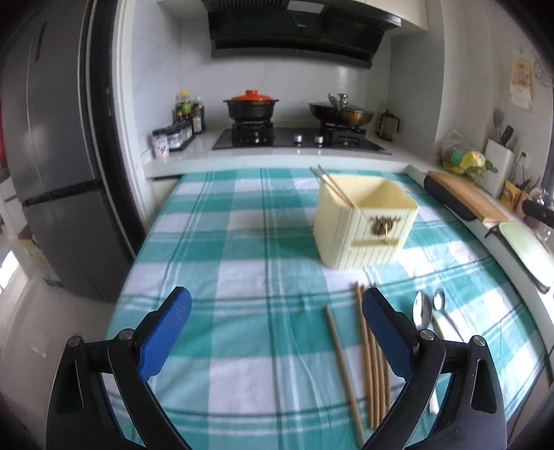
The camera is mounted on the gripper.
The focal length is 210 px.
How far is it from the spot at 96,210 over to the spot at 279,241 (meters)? 0.770
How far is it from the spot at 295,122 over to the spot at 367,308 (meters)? 1.237
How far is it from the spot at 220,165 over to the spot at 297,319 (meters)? 0.566
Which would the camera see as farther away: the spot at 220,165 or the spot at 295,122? spot at 295,122
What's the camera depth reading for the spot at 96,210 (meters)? 0.642
